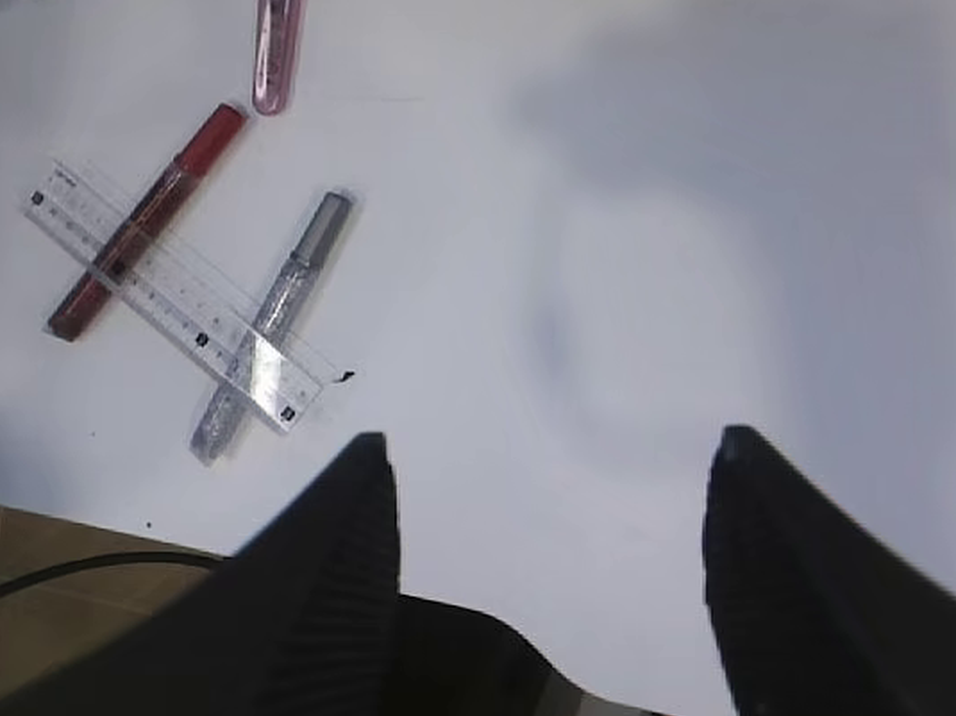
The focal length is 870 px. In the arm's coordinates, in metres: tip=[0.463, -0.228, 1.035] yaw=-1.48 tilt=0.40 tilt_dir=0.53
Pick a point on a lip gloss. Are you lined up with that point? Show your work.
Lip gloss: at (168, 195)
Going straight down, the gripper lands at: (640, 293)
Offset right in the image ≈ -0.206 m
Offset up in the image ≈ 0.040 m
Image right, in the arm's axes = (cos(yaw), sin(yaw)) = (cos(-1.48), sin(-1.48)) = (0.091, -0.996)
Image up, in the arm's axes = (-sin(yaw), cos(yaw)) = (0.996, 0.091)
Move = offset right × image right + offset up × image up = -0.206 × (0.091, -0.996) + 0.040 × (0.996, 0.091) = (0.021, 0.209) m
New position = tip + move = (0.463, -0.228) + (0.021, 0.209) = (0.484, -0.019) m
Length of the move = √(0.021² + 0.209²) = 0.210 m
Lined up (within 0.02 m)? 0.210 ≥ 0.02, so no
